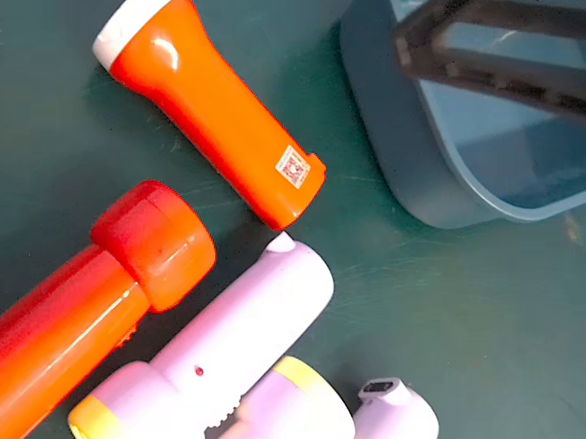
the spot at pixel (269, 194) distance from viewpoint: 24.5 cm.
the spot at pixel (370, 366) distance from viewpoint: 28.6 cm.
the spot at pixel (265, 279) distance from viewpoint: 23.3 cm.
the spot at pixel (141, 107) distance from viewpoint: 25.4 cm.
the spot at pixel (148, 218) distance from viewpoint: 20.9 cm.
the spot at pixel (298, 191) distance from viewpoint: 24.9 cm.
